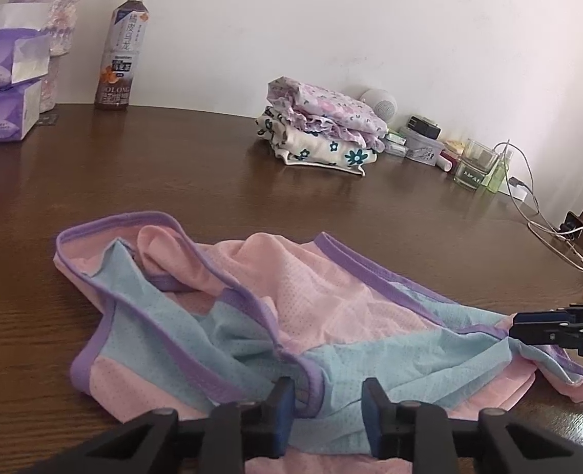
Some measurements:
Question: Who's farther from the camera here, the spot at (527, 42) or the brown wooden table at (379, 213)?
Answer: spot at (527, 42)

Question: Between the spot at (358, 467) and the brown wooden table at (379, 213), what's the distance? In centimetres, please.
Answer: 36.6

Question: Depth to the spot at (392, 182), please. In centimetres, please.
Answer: 63.0

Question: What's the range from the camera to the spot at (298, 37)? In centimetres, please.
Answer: 69.5

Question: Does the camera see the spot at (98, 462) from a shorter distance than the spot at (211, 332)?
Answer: Yes

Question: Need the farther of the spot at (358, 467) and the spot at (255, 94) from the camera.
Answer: spot at (255, 94)

